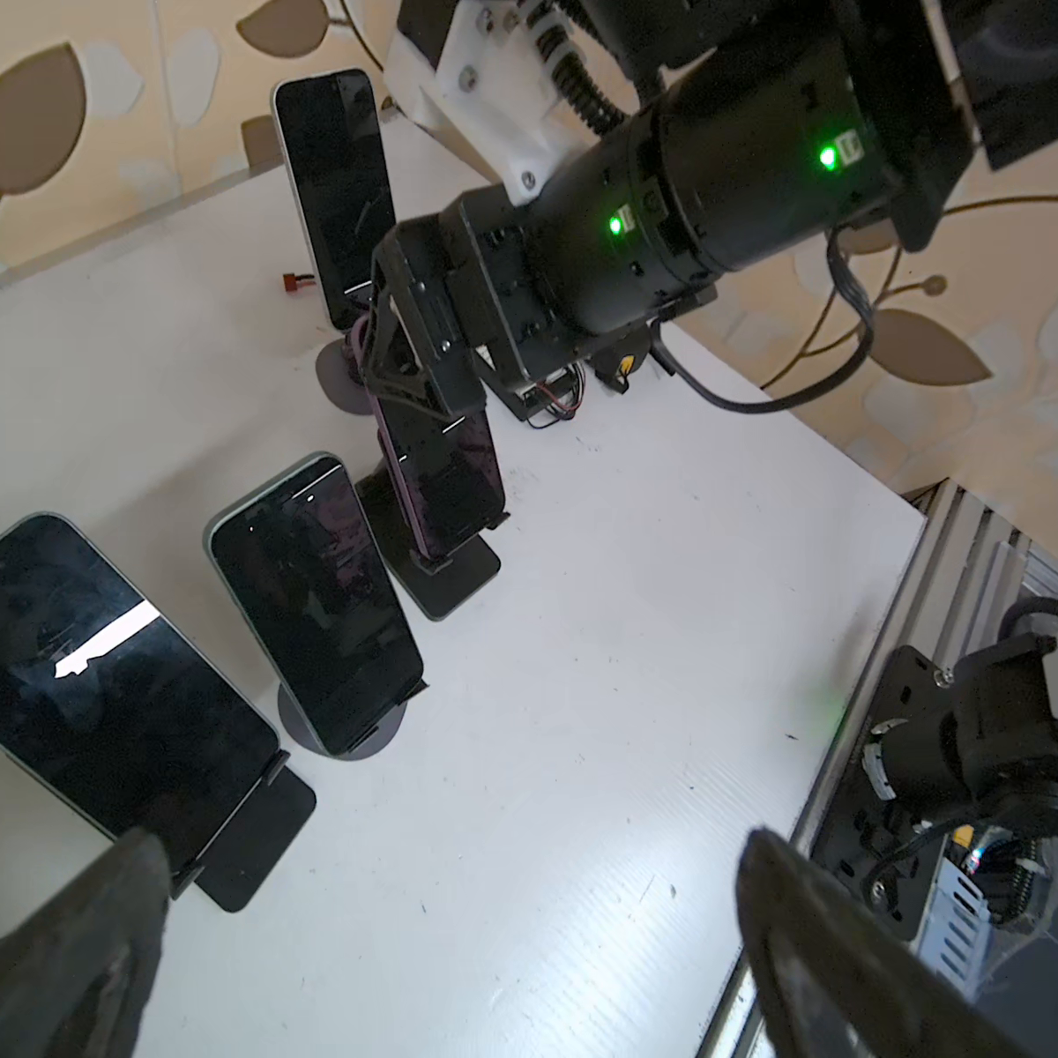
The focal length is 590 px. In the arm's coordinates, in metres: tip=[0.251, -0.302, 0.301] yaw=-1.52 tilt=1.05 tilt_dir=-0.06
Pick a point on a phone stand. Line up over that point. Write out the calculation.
Phone stand: at (477, 567)
Where the gripper would land: (352, 915)
Error right in the image: about 0.075 m
Error up in the image: about 0.205 m
Image right, in the arm's axes = (cos(yaw), sin(yaw)) = (cos(-1.52), sin(-1.52)) = (0.051, -0.999)
Image up, in the arm's axes = (-sin(yaw), cos(yaw)) = (0.999, 0.051)
Move = error right * image right + error up * image up = 0.075 * (0.051, -0.999) + 0.205 * (0.999, 0.051) = (0.209, -0.064) m
Goal = tip + move = (0.251, -0.302) + (0.209, -0.064) = (0.460, -0.366) m
Length of the move = sqrt(0.209^2 + (-0.064)^2) = 0.219 m
Lined up already (within 0.02 m)? 0.219 >= 0.02, so no
